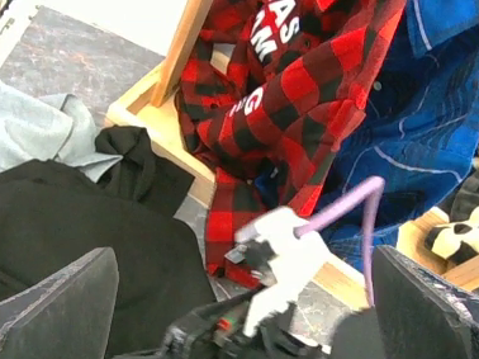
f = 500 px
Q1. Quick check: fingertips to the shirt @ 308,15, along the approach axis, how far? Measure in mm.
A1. Close to 329 mm.

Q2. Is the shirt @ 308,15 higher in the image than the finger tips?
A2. Yes.

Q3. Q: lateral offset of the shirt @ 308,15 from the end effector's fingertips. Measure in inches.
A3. 2.3 in to the right, more or less.

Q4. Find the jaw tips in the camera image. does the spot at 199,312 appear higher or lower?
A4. In the camera image, the spot at 199,312 appears lower than the jaw tips.

